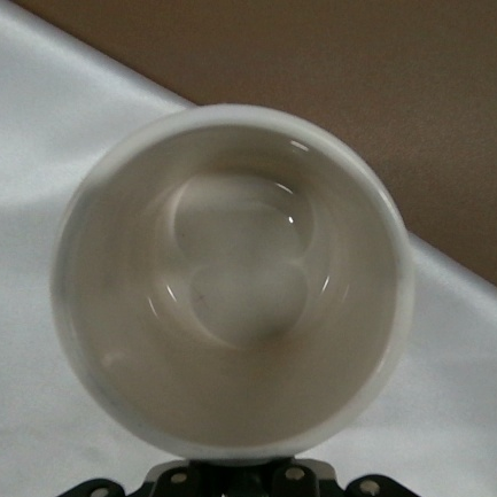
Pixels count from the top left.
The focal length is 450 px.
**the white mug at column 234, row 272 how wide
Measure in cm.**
Looks like 11.1 cm.

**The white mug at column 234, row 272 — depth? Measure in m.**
Roughly 0.188 m from the viewpoint.

